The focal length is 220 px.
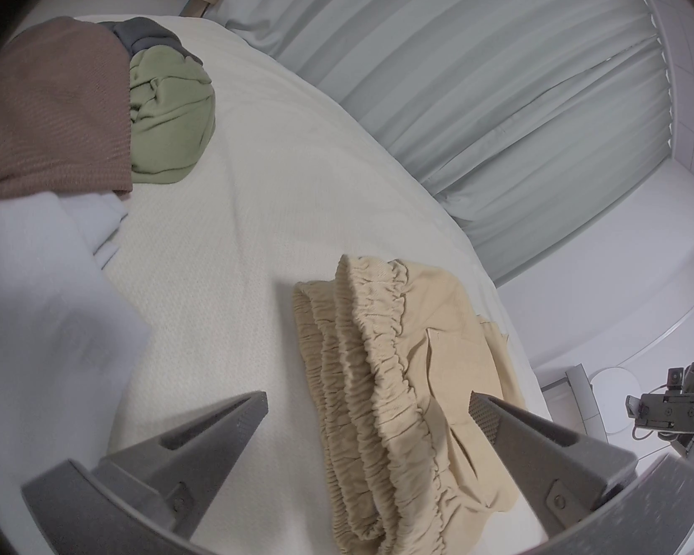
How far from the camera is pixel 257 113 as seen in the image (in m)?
0.229

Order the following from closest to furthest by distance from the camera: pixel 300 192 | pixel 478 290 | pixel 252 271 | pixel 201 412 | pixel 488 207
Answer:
1. pixel 201 412
2. pixel 252 271
3. pixel 300 192
4. pixel 478 290
5. pixel 488 207

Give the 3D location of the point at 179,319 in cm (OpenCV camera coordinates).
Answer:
(-7.1, 1.7, 7.9)

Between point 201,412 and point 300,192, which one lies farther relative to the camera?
point 300,192

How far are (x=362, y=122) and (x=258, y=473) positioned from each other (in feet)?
3.902

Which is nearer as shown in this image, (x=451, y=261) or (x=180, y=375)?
(x=180, y=375)

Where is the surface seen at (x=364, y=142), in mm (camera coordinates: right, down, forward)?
(50, -432, 635)

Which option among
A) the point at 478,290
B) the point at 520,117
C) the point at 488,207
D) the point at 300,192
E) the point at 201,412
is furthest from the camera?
the point at 488,207

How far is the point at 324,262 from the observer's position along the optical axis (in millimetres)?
164

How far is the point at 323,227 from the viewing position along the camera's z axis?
189 mm

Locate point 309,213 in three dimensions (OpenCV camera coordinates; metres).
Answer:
(-0.033, -0.056, 0.186)

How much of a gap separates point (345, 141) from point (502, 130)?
1.059 meters

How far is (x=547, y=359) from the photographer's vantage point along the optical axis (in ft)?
4.868

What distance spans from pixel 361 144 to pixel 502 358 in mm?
602

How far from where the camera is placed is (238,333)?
94 millimetres

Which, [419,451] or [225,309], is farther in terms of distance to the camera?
[225,309]

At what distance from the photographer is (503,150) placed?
0.979m

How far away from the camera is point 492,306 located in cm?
61.0

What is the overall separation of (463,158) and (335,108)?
759mm

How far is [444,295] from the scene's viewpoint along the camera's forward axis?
0.147 meters

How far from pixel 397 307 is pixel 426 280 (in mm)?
34

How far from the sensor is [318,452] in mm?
83

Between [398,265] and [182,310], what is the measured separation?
0.103m
